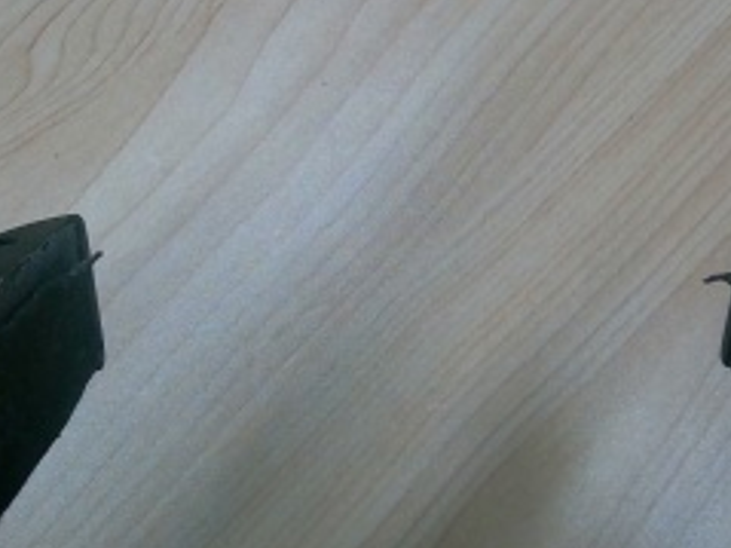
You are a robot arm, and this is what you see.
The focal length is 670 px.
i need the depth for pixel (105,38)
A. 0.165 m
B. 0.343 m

A

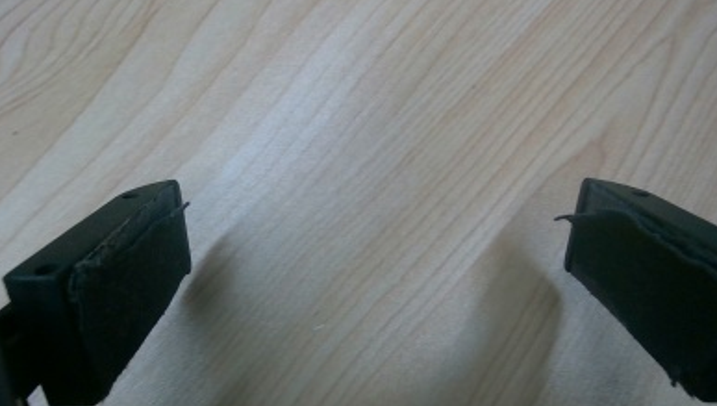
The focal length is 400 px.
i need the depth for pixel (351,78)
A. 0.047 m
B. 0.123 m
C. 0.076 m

B

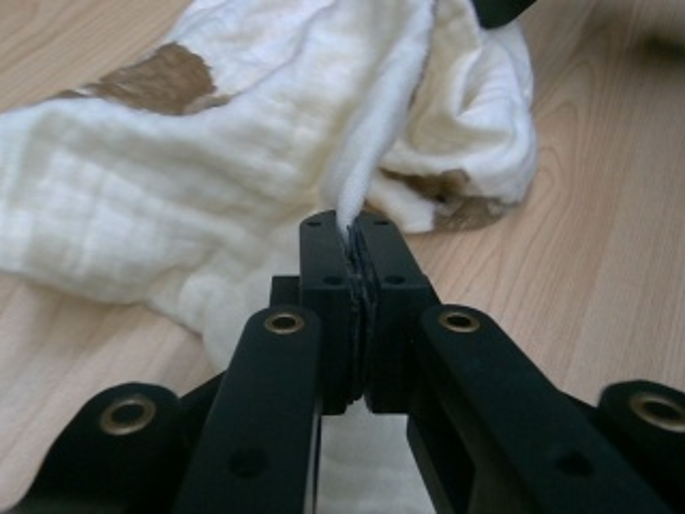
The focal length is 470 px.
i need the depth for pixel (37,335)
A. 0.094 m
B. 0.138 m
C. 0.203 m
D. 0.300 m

B

